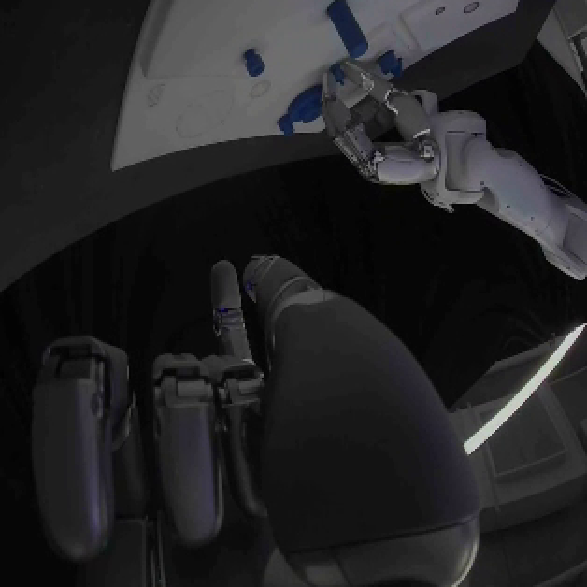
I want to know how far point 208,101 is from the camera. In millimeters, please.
206 millimeters
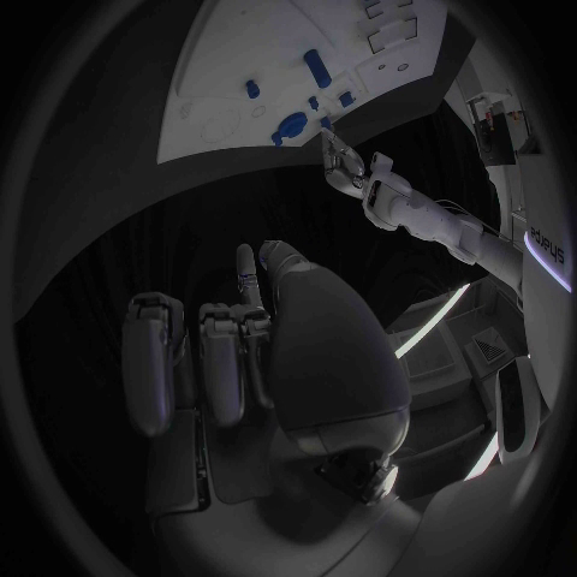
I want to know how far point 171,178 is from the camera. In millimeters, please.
225 millimeters
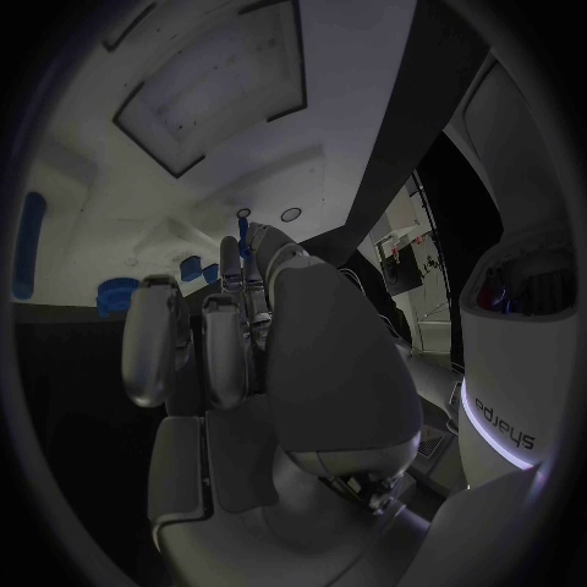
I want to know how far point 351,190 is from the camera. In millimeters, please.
157 millimeters
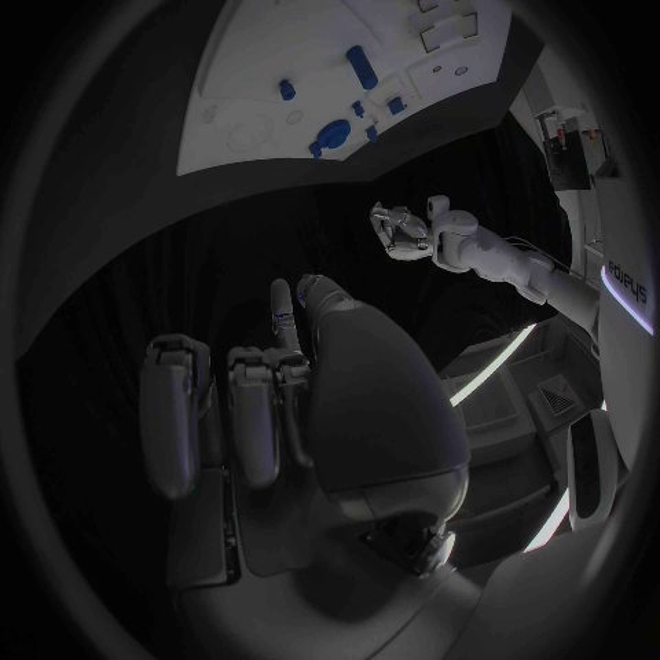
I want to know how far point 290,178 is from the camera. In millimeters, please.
368 millimeters
